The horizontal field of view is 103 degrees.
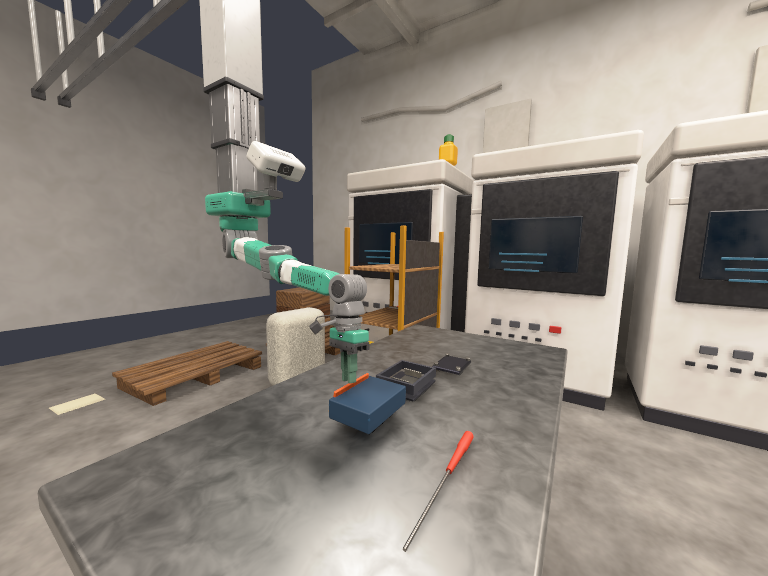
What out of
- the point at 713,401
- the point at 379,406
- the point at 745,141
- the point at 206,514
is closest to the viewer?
the point at 206,514

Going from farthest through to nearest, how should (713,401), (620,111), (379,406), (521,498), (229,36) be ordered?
(620,111) > (713,401) > (229,36) > (379,406) > (521,498)

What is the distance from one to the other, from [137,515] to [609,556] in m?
1.764

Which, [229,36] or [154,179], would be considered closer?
[229,36]

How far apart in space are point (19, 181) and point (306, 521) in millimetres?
6833

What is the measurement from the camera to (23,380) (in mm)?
2860

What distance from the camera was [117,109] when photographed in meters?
5.305

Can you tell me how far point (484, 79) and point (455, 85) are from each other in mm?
432

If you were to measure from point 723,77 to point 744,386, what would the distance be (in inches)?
127.08

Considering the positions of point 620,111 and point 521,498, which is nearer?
point 521,498

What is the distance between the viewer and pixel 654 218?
2468 millimetres

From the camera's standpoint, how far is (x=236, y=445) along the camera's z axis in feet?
2.185

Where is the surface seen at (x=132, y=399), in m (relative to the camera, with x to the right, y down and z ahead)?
(-2.105, 0.933, 2.545)

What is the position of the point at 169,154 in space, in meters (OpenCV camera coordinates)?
(-4.247, -2.643, 6.019)

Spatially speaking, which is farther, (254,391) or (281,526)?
(254,391)

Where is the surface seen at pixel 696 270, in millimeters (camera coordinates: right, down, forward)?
(2137, -120, 2079)

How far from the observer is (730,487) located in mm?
1698

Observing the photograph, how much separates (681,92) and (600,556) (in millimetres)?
4487

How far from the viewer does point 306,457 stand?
2.073 ft

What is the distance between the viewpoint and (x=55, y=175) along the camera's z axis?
4.750 meters

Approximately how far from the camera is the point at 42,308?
15.584 ft

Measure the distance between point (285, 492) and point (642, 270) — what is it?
336.1 cm

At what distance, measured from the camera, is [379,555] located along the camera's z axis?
1.418 ft
